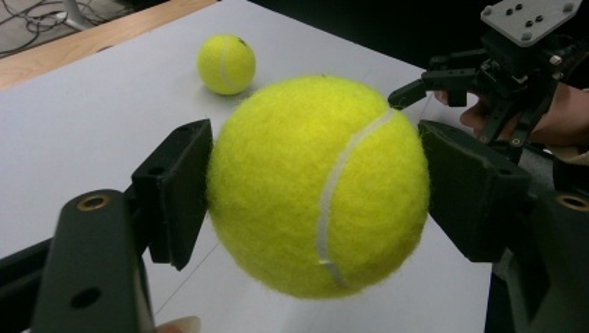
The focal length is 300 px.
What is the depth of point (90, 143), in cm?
28.8
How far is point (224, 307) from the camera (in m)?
0.208
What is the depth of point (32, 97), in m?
0.319
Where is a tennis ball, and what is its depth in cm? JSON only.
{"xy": [317, 178], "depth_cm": 6.0}
